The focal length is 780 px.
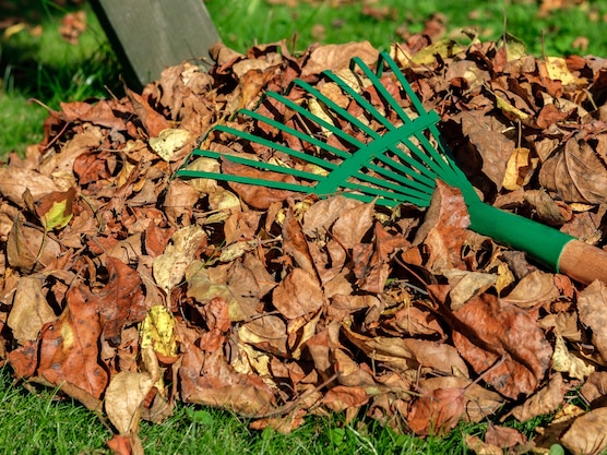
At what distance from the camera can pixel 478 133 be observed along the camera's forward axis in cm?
232

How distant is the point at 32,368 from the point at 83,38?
11.0 ft

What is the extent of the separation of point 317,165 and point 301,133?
4.6 inches

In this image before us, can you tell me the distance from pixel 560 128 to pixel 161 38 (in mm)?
1713

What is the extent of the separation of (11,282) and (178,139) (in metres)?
0.71

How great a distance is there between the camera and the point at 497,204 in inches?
90.2

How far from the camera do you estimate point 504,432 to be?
5.92 feet

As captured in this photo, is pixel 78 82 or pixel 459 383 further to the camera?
pixel 78 82

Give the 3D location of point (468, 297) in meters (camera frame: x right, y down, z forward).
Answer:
(0.41, 0.17, 1.91)

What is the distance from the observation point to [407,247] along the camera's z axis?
2.12 m

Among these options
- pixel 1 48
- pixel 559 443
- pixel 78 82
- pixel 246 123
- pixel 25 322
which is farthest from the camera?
pixel 1 48

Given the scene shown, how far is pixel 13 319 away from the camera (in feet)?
7.03

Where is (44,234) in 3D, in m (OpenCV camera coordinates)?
(-0.78, 0.02, 2.36)

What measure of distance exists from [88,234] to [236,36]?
6.55ft

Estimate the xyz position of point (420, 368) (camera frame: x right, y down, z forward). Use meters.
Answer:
(0.29, 0.35, 1.91)

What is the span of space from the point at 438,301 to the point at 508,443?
0.38 meters

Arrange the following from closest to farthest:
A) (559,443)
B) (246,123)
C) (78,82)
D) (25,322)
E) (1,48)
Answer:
(559,443) < (25,322) < (246,123) < (78,82) < (1,48)

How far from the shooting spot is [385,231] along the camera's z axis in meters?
2.18

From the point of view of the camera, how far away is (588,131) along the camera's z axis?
2.32m

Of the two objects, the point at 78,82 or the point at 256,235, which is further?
the point at 78,82

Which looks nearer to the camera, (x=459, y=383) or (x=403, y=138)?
(x=459, y=383)

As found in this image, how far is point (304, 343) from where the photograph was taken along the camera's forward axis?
1973mm

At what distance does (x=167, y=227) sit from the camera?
93.6 inches
